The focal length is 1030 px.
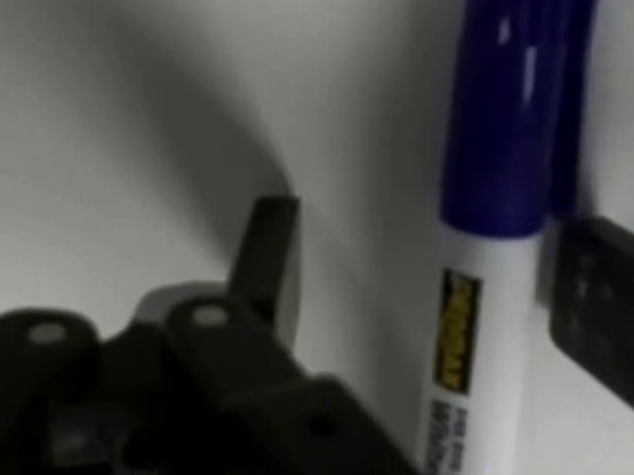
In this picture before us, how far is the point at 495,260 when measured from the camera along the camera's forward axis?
0.517 feet

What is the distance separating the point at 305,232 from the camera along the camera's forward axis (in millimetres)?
168

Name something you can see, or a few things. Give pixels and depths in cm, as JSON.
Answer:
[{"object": "marker", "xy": [489, 304], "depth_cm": 16.0}]

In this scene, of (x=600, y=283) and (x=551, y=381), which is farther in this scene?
(x=551, y=381)

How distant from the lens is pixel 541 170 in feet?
0.506

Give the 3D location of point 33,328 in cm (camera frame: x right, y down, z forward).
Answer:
(-3.3, 1.0, 11.9)

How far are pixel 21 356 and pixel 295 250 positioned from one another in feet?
0.173

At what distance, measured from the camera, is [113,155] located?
16.4cm

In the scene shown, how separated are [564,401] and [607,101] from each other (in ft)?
0.168

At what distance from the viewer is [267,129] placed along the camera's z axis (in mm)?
162

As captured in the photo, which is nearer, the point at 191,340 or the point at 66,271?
the point at 191,340

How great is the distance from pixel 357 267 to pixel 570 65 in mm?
46

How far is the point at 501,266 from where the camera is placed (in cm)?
15.8

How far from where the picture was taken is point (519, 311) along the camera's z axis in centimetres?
16.2

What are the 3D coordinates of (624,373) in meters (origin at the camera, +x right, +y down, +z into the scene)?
(0.042, 0.018, 0.146)

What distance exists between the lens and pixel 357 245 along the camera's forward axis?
0.169m

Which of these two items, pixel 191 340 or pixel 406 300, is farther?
pixel 406 300

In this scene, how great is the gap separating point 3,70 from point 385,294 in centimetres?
7.2
